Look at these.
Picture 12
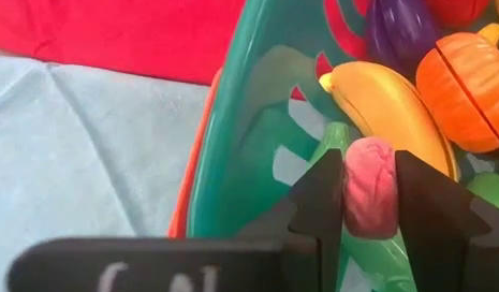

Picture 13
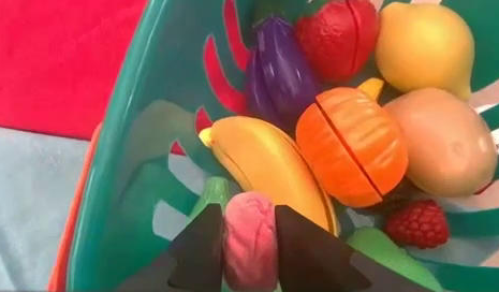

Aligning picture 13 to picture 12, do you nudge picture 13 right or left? right
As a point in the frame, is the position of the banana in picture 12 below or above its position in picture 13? above
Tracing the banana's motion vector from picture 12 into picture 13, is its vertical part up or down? down
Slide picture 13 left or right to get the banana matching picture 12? right
